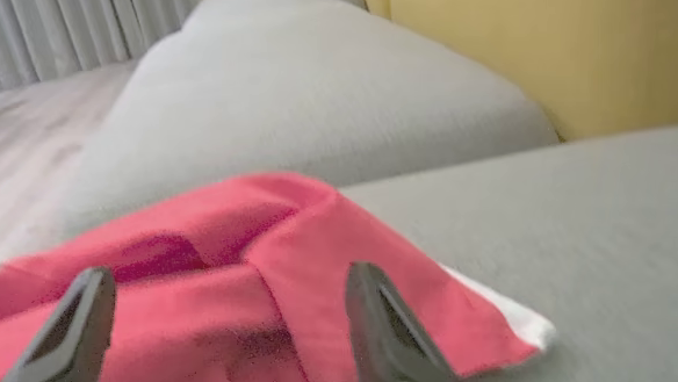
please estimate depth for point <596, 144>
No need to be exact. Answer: 46 cm
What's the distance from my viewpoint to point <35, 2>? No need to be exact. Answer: 329 cm
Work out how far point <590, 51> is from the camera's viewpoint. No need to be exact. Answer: 61 cm
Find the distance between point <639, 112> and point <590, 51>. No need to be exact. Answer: 7 cm
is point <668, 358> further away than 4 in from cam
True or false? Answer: True
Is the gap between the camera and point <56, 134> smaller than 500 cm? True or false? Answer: True
